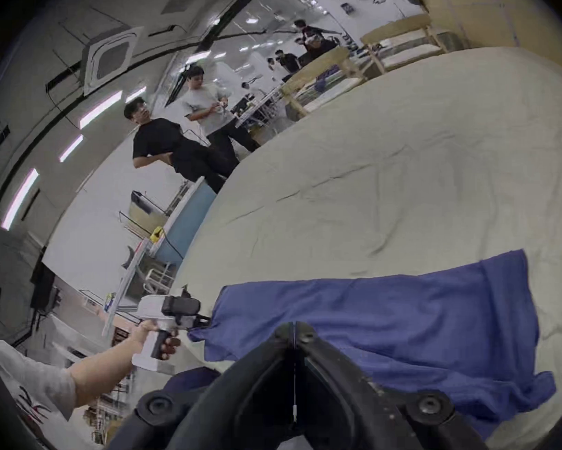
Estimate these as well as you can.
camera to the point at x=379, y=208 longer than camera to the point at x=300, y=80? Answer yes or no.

No.

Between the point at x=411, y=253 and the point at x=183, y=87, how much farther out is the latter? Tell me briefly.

The point at x=183, y=87 is farther by 5657 mm.

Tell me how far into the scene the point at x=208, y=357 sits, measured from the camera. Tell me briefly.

356 mm or so.

